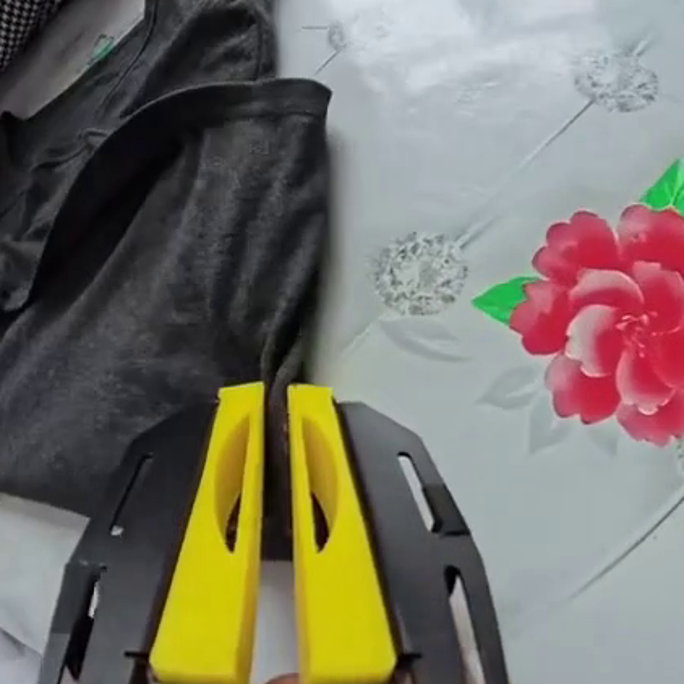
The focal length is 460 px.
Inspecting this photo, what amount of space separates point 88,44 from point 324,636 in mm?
540

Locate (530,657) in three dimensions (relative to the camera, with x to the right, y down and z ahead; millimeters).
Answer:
(73, 107, 132)

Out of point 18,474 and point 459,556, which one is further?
point 18,474

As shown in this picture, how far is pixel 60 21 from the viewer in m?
0.44

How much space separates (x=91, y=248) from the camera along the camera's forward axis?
10.56 inches

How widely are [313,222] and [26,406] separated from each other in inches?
8.86

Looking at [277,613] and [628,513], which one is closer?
[628,513]

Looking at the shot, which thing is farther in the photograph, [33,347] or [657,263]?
[33,347]

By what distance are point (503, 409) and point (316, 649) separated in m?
0.12

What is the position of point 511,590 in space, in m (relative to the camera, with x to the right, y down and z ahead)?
(0.063, 0.084, 0.142)

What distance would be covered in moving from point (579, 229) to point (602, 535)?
0.11m

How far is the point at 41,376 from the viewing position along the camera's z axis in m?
0.25

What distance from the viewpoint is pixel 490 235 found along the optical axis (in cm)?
17.7

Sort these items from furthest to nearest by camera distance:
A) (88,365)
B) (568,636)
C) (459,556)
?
(88,365), (568,636), (459,556)

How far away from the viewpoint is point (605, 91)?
16.7 cm

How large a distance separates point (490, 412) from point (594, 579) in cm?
7.0

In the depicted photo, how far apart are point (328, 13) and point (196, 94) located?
0.10m

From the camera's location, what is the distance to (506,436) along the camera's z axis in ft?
0.52

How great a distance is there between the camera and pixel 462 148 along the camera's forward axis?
188 millimetres

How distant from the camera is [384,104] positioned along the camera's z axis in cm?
20.8

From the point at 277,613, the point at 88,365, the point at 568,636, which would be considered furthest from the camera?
the point at 88,365

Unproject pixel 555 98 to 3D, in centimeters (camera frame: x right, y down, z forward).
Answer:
(9.4, -10.5, 17.6)

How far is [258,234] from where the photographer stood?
0.20 metres
